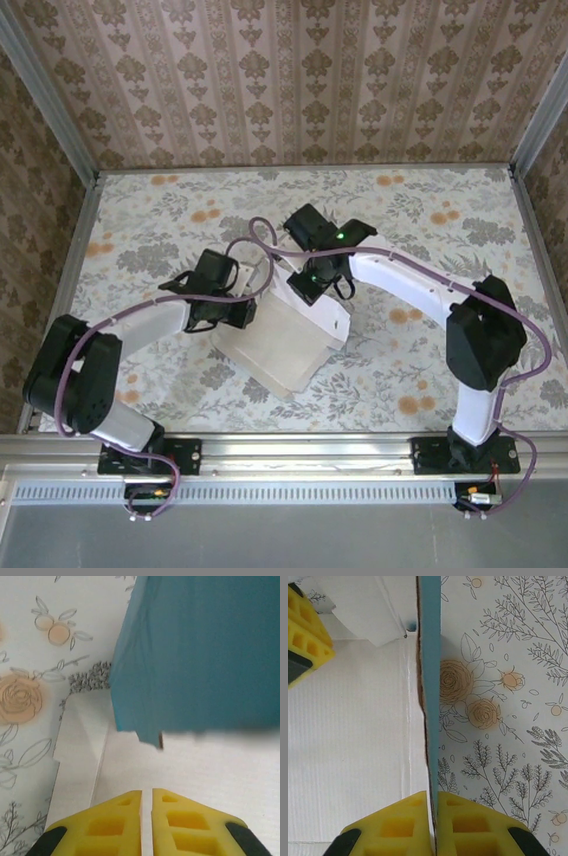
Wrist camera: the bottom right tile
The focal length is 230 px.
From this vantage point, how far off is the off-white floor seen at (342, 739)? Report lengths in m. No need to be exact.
About 0.21 meters.
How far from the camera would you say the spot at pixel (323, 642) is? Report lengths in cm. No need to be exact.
The depth is 15 centimeters.
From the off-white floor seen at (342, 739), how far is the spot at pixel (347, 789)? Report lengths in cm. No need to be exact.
My estimate is 5 centimeters.
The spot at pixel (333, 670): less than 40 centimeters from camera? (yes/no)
Yes.
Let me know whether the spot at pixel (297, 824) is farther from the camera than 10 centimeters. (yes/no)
Yes.
